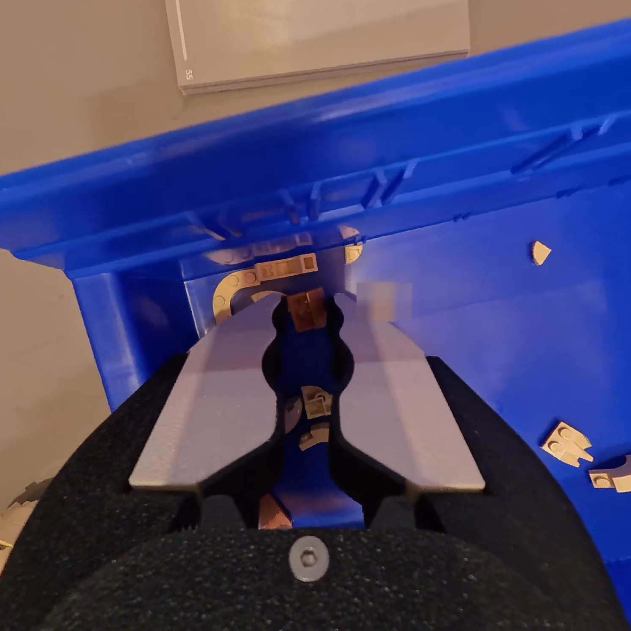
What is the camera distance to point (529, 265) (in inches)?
6.25

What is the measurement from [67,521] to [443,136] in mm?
100

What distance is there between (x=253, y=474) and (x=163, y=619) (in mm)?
28

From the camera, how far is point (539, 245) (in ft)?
0.508

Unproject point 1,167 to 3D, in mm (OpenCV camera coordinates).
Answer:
(-144, -68, 155)

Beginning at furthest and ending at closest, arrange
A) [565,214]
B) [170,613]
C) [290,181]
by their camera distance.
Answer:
1. [565,214]
2. [290,181]
3. [170,613]

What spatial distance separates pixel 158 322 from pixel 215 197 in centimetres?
7.2

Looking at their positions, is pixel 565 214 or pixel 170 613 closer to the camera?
pixel 170 613

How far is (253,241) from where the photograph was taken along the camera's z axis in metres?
0.116

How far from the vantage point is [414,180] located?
95mm

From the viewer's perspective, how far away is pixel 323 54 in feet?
0.493

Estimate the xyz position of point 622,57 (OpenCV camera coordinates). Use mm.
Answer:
(50, -42, 58)

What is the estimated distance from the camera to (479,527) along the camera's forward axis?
57 millimetres

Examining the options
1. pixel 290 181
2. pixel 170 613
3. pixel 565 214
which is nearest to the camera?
pixel 170 613

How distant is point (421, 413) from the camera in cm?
7.8

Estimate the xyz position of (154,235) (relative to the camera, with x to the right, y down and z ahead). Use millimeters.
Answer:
(-43, -22, 92)

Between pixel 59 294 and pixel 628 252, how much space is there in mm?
265

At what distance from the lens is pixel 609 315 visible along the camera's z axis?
16.1 centimetres

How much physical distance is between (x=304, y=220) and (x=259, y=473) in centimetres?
7.3

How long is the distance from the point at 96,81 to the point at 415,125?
161 mm

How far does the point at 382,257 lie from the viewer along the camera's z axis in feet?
0.518
